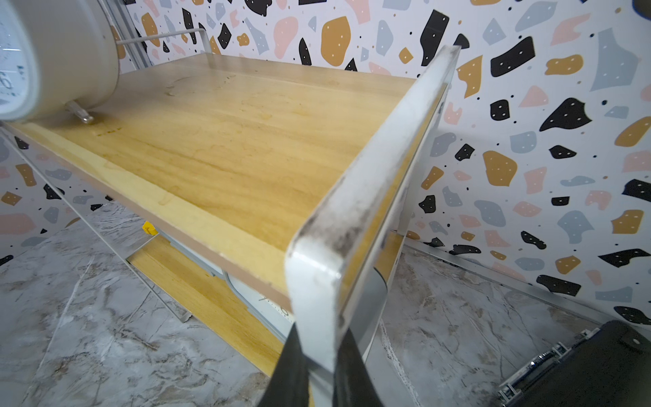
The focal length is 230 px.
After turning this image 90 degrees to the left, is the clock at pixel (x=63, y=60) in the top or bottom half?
bottom
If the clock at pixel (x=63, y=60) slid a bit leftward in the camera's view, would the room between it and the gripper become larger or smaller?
larger
